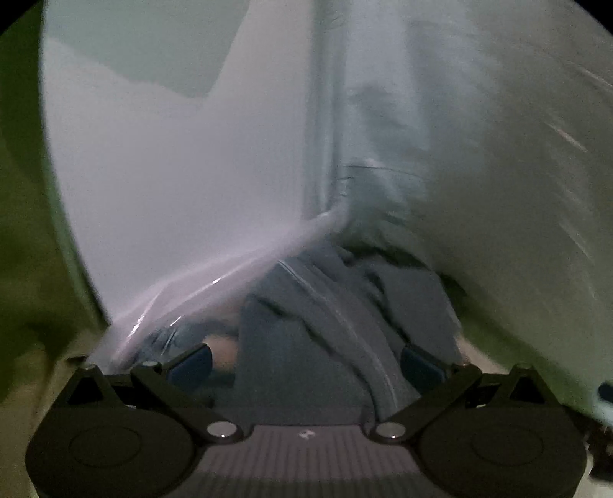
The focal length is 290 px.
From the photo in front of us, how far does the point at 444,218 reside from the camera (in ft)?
1.170

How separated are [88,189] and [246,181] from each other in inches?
7.21

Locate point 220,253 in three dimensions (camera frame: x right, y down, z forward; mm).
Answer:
(-101, -8, 331)

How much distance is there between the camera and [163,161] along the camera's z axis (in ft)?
0.785

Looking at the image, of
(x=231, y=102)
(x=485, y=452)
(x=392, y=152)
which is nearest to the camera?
(x=485, y=452)

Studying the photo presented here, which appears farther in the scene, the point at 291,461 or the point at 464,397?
the point at 464,397

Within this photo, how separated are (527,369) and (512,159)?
0.281m

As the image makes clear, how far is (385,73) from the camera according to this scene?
28.7cm

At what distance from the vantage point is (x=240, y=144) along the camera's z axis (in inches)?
11.74

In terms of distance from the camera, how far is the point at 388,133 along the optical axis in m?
0.330

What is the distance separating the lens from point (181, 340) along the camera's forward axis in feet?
0.778

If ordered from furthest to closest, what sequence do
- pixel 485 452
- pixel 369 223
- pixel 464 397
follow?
pixel 369 223 > pixel 464 397 > pixel 485 452

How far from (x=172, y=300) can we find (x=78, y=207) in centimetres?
14.1

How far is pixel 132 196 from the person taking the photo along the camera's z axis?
9.00 inches

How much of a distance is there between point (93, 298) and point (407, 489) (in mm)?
321

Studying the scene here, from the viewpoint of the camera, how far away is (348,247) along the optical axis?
39.4 centimetres

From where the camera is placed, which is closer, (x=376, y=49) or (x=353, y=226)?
(x=376, y=49)

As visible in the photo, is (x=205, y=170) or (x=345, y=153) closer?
(x=205, y=170)

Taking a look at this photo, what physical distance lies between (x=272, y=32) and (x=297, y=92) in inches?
3.53

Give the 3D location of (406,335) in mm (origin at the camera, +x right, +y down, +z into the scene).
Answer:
(99, 72, 253)

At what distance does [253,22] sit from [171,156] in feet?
0.602

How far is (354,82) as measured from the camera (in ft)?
1.020

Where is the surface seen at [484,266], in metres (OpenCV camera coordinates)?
(0.256, 0.009, 0.342)
